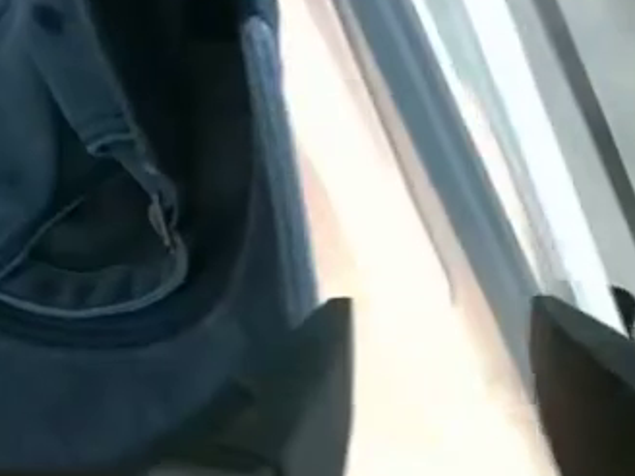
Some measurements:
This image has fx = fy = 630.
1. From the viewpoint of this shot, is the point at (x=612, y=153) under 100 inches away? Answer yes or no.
Yes.
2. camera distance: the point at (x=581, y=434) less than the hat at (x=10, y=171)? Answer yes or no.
Yes.
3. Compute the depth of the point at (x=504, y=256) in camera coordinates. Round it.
19 centimeters.
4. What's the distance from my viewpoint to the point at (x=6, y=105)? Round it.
19 centimeters.
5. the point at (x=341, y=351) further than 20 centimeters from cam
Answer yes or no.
No.
